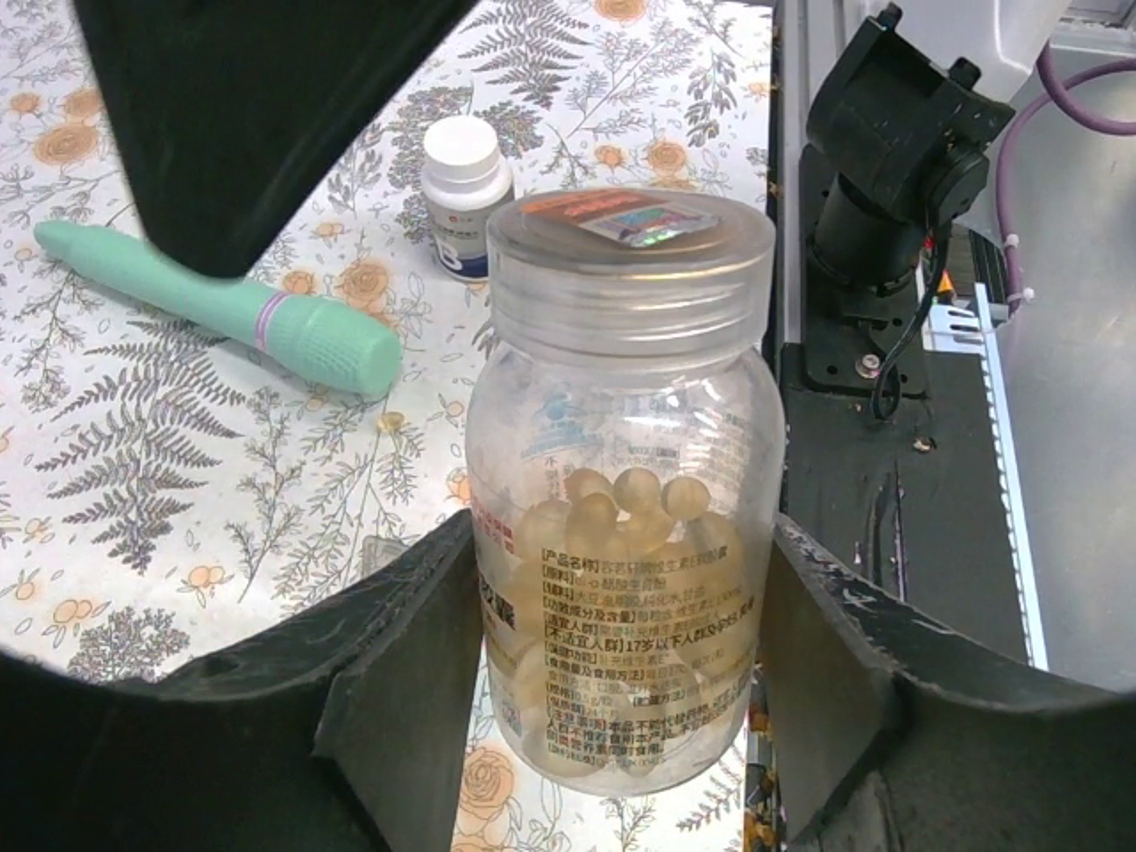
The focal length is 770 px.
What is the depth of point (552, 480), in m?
0.103
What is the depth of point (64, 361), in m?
0.423
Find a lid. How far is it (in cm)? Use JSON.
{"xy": [631, 267], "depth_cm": 9.0}
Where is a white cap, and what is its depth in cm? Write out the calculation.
Position in the image: (464, 158)
Endpoints: (427, 156), (500, 151)
Size in pixels = √((500 - 427)² + (156 - 151)²) = 73 px
Actual size ≈ 3.7 cm
Depth = focal length · actual size / size in pixels = 770 · 3.7 / 73 = 39.0 cm
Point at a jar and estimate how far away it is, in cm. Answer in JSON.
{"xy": [625, 421], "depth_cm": 9.9}
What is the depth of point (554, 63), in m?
0.569
